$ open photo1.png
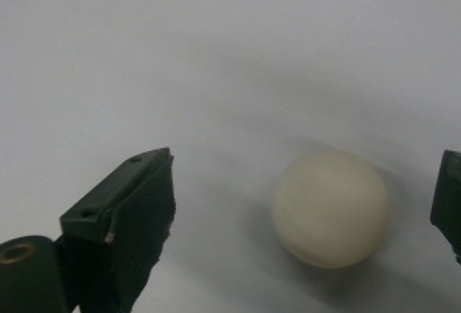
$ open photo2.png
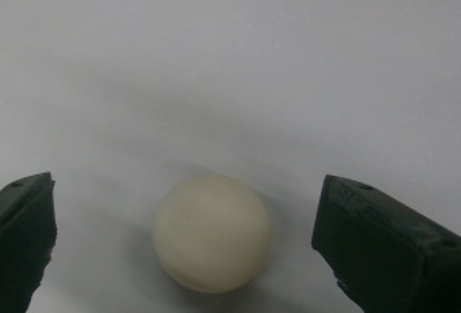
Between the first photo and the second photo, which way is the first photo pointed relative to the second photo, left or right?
left
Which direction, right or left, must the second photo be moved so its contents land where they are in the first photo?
right
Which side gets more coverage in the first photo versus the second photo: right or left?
left
